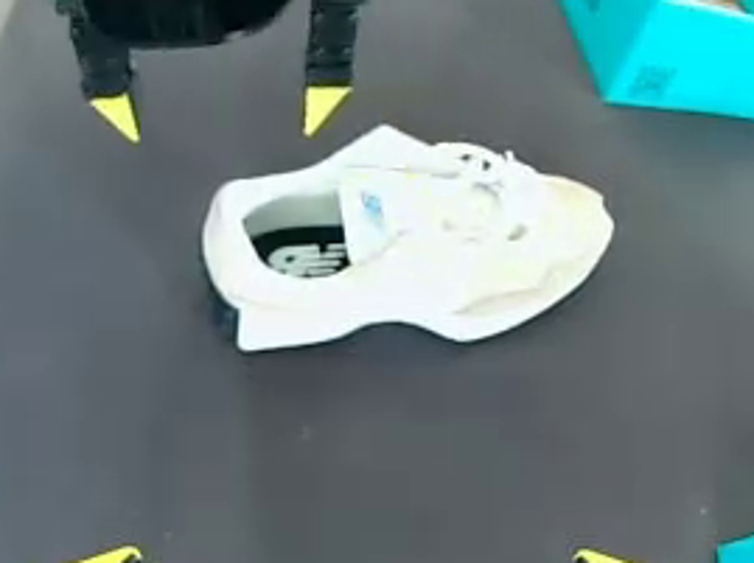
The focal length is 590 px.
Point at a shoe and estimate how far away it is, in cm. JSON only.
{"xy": [447, 239], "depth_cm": 33.6}
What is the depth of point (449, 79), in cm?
50.1
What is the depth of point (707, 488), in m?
0.385
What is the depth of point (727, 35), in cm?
39.1
